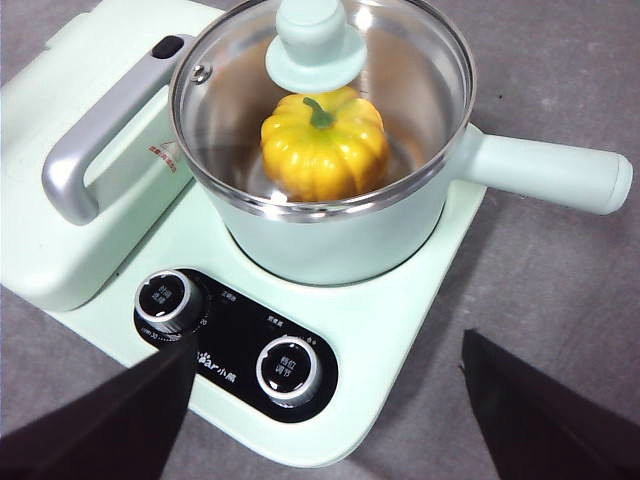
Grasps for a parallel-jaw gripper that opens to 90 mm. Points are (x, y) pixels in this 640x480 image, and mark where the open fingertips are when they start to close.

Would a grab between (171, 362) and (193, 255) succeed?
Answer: No

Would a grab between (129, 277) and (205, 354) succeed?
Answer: Yes

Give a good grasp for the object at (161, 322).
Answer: [[163, 266], [194, 343]]

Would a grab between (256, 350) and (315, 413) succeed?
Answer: Yes

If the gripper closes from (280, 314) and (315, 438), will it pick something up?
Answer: No

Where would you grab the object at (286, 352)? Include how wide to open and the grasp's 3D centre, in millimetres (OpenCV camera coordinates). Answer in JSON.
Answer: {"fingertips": [[238, 371], [348, 381]], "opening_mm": 61, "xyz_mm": [-19, 75, 246]}

